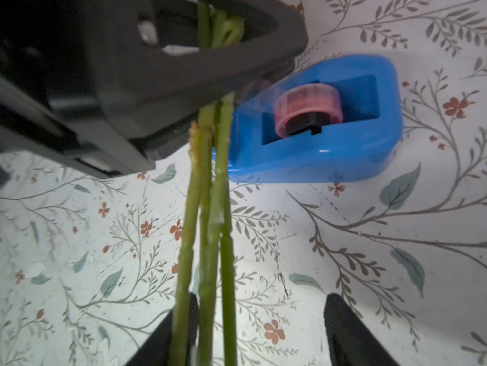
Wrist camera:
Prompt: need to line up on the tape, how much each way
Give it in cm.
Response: 2.3 cm to the right / 7.1 cm up

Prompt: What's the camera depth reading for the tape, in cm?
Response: 10.6 cm

